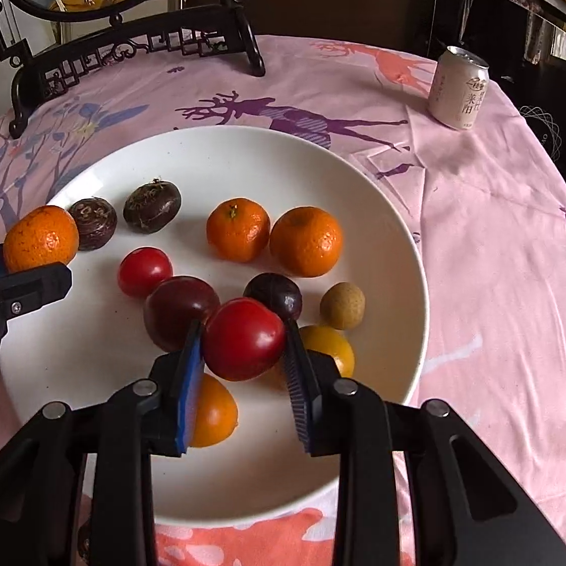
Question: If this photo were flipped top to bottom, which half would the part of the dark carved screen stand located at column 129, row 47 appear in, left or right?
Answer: left

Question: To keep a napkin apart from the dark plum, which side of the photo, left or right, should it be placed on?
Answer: right

